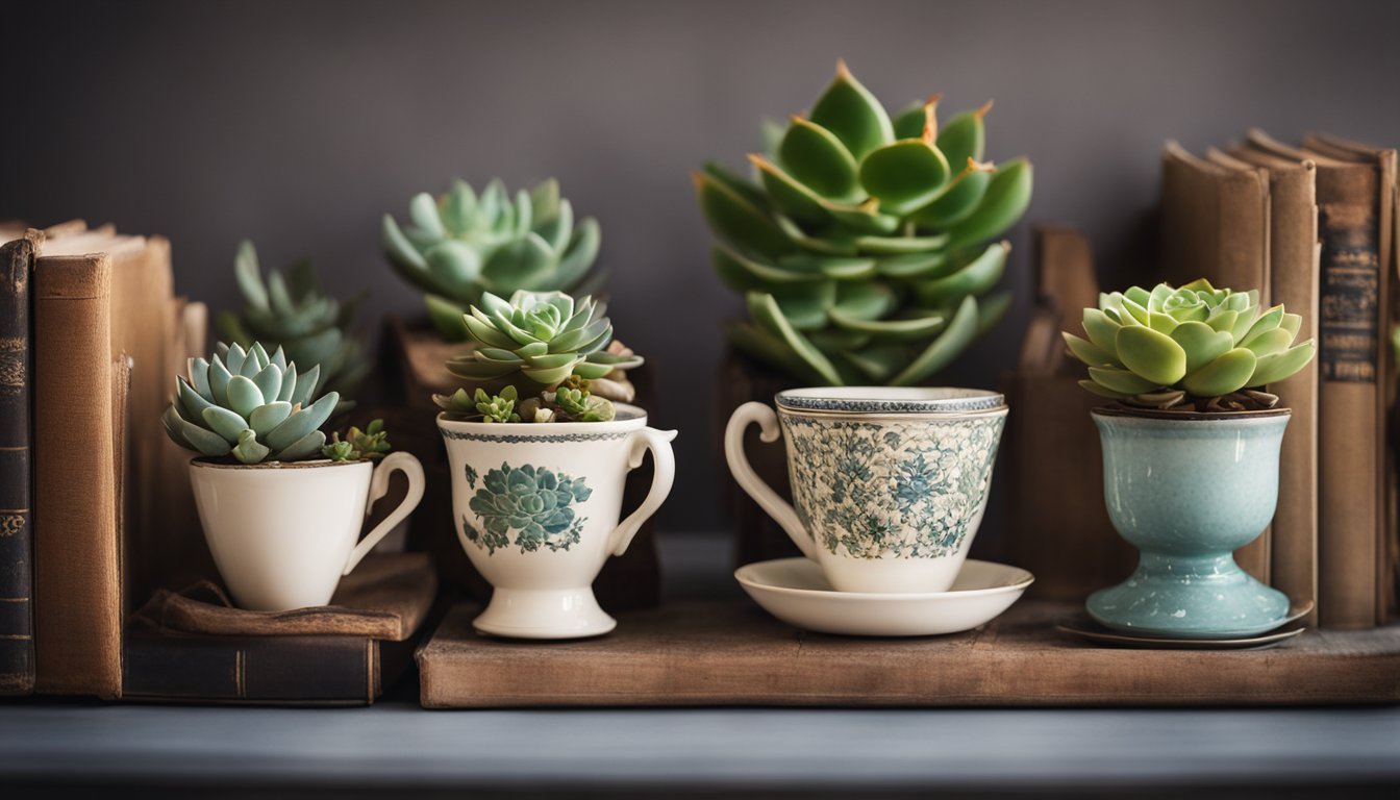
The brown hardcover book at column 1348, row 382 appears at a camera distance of 1092 mm.
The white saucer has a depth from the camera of 1032 mm.
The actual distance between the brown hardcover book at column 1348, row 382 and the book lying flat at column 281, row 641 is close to 540 mm.
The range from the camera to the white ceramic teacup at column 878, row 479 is 1035 mm.
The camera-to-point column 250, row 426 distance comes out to 1026 mm.
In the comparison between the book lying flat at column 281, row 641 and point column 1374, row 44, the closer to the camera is the book lying flat at column 281, row 641.
